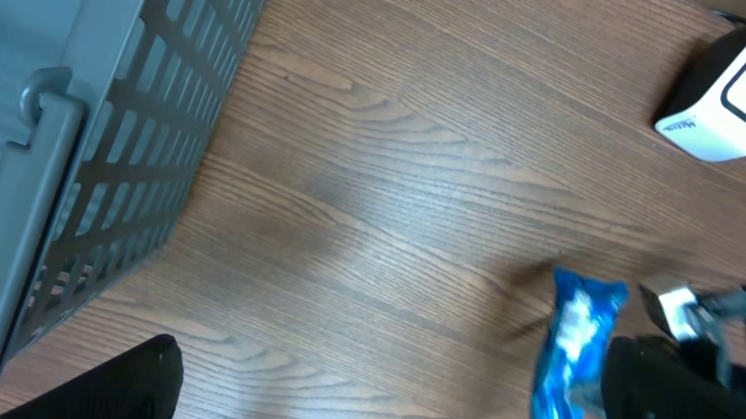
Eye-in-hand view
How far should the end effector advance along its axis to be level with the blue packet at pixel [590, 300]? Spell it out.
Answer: Nineteen centimetres
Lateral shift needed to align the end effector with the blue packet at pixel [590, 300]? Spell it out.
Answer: Right seventeen centimetres
